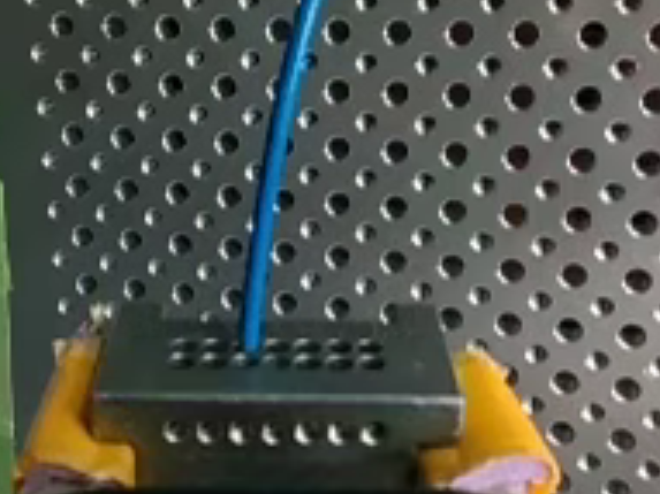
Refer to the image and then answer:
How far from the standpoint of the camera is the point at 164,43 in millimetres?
357

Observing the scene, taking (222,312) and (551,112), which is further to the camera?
(222,312)

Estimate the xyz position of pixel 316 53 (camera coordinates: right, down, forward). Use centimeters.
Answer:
(-0.5, -6.5, 34.7)

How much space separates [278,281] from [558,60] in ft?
0.410

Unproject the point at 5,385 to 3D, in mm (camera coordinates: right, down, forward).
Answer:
(-135, 57, 426)

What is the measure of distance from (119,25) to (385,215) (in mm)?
115

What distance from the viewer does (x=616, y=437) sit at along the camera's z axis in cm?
37.7

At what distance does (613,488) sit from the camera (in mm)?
384

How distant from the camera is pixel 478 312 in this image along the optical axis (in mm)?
367

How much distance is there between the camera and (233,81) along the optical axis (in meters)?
0.361

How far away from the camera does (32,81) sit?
374 mm

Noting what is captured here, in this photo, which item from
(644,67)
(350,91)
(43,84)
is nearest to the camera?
(644,67)

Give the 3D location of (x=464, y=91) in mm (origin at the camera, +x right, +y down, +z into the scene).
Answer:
(44, -51, 344)

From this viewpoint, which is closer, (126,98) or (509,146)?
(509,146)

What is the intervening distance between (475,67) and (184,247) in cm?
12.7

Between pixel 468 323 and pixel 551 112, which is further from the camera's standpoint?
pixel 468 323

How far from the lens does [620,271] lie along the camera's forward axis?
35.1cm

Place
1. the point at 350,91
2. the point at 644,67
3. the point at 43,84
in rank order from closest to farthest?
the point at 644,67
the point at 350,91
the point at 43,84

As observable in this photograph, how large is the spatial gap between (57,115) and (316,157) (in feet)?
0.323

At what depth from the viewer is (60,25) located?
367mm

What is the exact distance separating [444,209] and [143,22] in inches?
4.81

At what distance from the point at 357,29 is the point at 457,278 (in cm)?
9.2

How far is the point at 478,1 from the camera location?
1.084 feet
